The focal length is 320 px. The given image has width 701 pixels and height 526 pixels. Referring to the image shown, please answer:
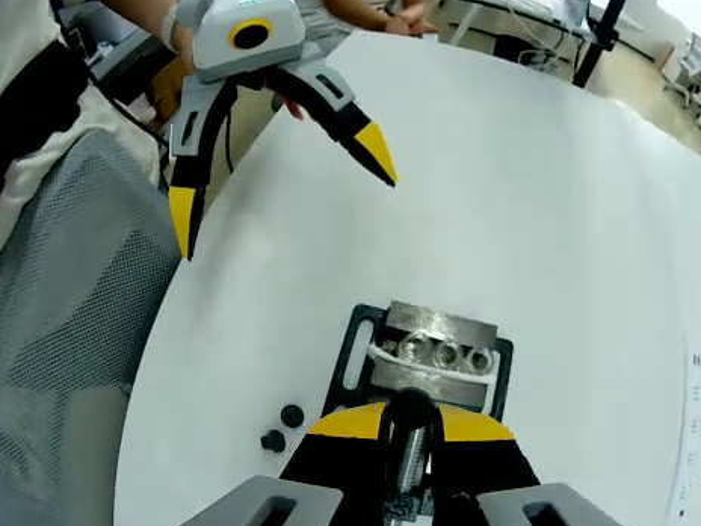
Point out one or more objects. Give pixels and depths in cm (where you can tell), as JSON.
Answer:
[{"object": "mesh chair", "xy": [46, 355]}, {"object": "small dark rubber stopper", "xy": [410, 410], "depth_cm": 11.2}, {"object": "round white table", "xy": [585, 219], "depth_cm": 29.5}, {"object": "vials", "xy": [447, 355], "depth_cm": 19.7}]

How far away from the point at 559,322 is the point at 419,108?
1.029ft

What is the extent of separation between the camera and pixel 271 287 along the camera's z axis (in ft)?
0.913

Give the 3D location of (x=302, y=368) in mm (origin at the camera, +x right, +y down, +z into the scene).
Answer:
(-40, 84, 247)

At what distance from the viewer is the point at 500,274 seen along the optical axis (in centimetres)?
27.3

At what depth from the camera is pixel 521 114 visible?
0.378 metres

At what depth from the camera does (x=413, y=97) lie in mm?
392

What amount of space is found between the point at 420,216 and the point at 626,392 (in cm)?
28.1

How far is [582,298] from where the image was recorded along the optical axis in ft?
0.838

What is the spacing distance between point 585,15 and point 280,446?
768 millimetres

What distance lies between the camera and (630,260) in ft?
0.880

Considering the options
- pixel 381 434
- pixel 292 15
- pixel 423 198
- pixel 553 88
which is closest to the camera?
pixel 381 434

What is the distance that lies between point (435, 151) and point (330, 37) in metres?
0.754

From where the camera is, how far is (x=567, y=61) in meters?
1.807

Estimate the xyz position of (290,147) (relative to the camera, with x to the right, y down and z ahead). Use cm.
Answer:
(-7.3, -13.3, 35.4)

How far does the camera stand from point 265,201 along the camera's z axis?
1.050 ft

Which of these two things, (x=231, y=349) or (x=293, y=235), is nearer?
(x=231, y=349)

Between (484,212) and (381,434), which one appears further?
(484,212)
